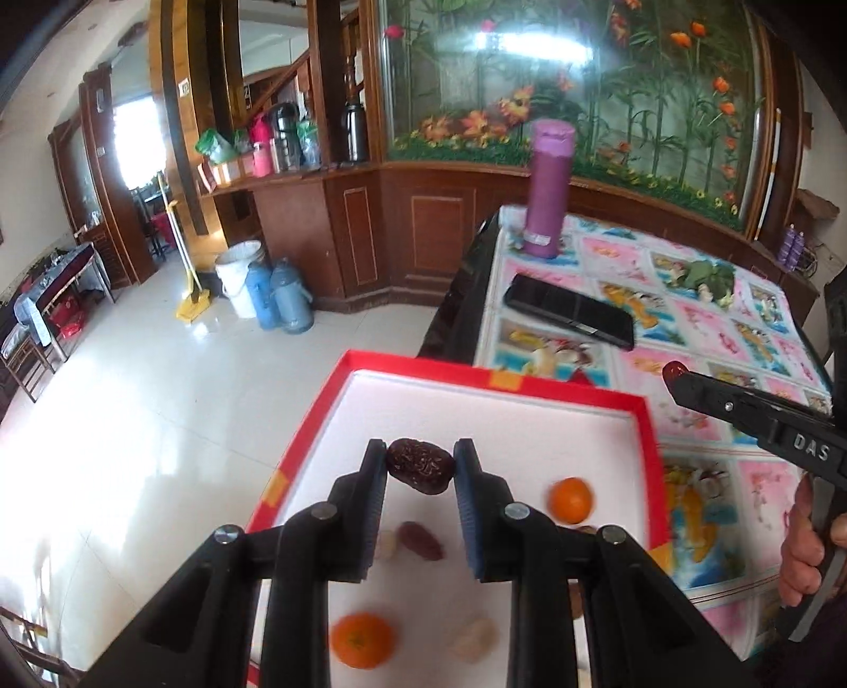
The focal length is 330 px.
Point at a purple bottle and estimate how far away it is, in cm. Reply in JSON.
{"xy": [554, 137], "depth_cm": 33.5}
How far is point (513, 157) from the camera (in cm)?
109.0
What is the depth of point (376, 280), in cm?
159.5
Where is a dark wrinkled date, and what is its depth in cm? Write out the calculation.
Position in the image: (419, 464)
Edges: (388, 447), (450, 480)
Apparent size = √((450 - 388)² + (480 - 447)²) = 70 px
True size ≈ 2.6 cm
Depth = focal length · true size / apparent size = 330 · 2.6 / 70 = 12.3 cm
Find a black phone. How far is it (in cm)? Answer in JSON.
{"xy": [560, 307], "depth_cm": 35.7}
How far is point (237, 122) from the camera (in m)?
1.279
